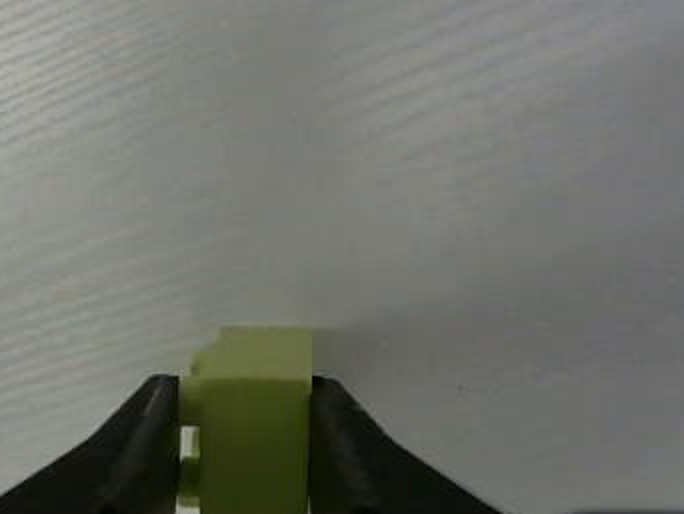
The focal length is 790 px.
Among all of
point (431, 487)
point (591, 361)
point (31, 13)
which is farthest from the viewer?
point (591, 361)

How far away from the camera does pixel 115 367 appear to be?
0.160 meters

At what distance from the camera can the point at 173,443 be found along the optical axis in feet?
0.426

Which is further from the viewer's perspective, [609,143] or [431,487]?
[609,143]

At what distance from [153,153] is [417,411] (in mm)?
76

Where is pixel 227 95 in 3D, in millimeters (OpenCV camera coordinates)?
(-22, -31, 152)

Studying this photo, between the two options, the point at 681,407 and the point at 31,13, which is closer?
the point at 31,13

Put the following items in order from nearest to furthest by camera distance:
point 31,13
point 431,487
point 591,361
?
1. point 431,487
2. point 31,13
3. point 591,361

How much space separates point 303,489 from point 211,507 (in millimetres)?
16

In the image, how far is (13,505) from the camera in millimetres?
82

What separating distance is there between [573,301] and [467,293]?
0.070 feet

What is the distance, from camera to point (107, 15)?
0.484 ft

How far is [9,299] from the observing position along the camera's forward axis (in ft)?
0.510

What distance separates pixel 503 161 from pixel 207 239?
2.35 inches

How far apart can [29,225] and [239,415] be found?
0.061m

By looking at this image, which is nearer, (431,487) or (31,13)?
(431,487)

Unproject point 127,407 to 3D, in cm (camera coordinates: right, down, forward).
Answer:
(-3.4, 2.4, 12.2)

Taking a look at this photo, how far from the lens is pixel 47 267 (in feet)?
0.508

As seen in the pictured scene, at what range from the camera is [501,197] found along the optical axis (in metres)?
0.160

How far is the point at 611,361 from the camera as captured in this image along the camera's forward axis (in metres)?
0.167

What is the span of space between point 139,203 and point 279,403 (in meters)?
0.052

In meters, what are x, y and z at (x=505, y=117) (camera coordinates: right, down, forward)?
(0.031, -0.027, 0.157)

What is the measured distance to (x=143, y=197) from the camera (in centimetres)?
15.4
